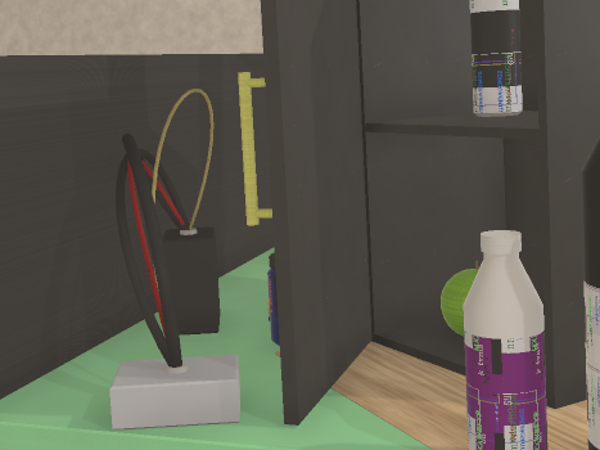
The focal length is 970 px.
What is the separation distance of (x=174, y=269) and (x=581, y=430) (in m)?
0.53

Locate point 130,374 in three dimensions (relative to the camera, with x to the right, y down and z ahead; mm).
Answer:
(-159, 140, 908)

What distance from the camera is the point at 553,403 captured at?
88.8 centimetres

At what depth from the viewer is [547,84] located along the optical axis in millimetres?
842

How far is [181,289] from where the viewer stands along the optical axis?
1180mm

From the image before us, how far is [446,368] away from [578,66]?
34.0 centimetres

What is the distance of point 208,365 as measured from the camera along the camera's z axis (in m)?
0.93

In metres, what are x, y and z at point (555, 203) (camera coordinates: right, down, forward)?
(0.225, -0.019, 0.862)

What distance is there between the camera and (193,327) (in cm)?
118.8

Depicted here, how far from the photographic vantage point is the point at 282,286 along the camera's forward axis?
2.788 feet

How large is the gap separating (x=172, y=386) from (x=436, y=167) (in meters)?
0.43

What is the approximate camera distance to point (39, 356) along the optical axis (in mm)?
1045

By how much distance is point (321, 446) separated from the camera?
0.83 metres

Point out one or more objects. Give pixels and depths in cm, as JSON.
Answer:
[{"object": "can", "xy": [496, 54], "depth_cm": 105.2}]

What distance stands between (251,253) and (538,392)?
3.080 feet
